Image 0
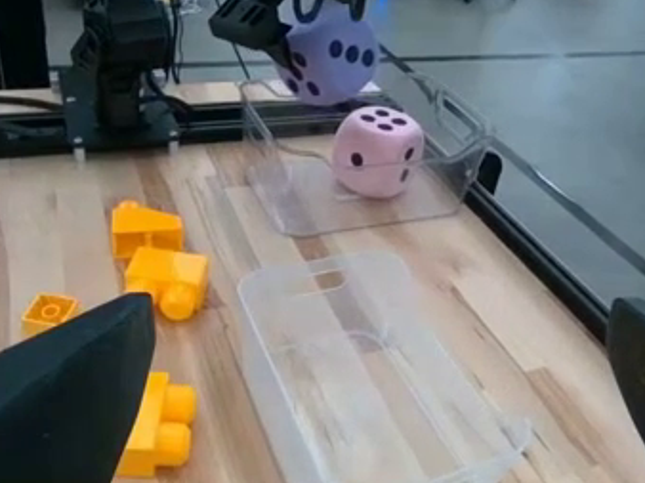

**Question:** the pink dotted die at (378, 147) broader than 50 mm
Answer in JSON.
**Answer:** {"answer": true}

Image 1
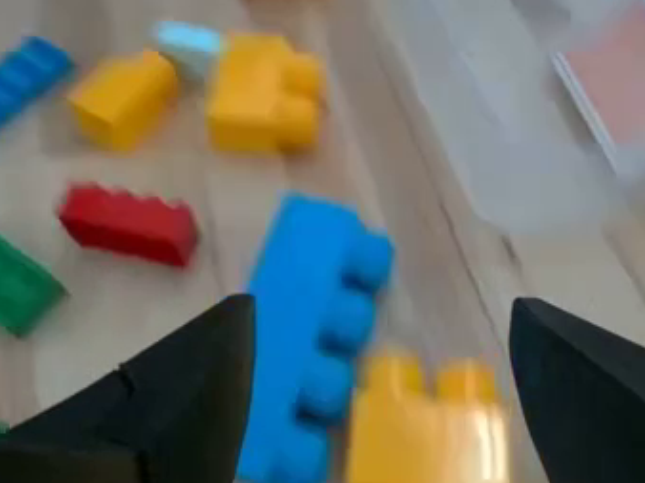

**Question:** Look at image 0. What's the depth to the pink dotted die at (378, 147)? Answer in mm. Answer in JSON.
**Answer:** {"answer_mm": 685}

